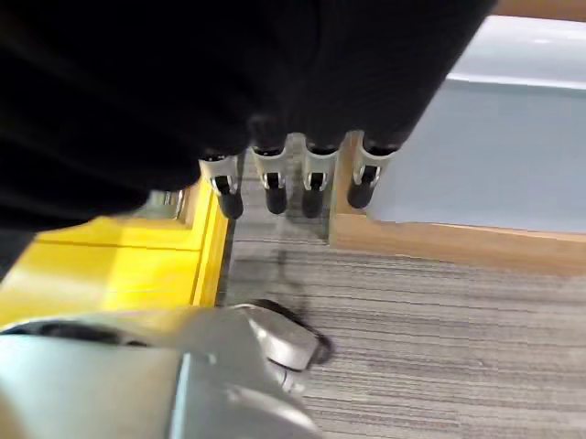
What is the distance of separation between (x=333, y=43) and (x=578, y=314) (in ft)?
2.818

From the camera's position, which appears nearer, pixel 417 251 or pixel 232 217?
pixel 232 217

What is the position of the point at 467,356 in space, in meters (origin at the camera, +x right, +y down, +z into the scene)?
(0.390, 0.252, 0.598)

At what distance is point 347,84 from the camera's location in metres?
0.079

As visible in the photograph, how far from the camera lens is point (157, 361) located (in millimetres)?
141

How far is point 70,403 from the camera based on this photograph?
0.115 m

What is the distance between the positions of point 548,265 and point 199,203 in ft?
2.294

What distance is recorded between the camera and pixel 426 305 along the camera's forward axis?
629 mm

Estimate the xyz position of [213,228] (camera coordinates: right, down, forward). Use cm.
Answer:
(-11.9, -1.3, 51.9)

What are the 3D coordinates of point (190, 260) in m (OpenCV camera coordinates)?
(-0.150, 0.042, 0.484)

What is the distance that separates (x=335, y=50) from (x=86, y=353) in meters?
0.158

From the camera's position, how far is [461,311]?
62.3 centimetres

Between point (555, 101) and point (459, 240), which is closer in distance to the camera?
point (555, 101)

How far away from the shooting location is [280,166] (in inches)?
5.99

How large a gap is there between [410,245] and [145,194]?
1.934 ft

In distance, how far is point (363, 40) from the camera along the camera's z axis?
65mm

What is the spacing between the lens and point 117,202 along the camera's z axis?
0.254 feet

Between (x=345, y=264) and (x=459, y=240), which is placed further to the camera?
(x=345, y=264)

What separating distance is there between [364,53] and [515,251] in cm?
63.9

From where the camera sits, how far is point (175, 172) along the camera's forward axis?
0.245ft

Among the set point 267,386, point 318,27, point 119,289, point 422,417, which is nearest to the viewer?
point 318,27

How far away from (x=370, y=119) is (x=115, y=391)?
0.148m

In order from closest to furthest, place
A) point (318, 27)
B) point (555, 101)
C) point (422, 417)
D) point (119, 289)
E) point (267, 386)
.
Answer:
point (318, 27)
point (267, 386)
point (555, 101)
point (119, 289)
point (422, 417)
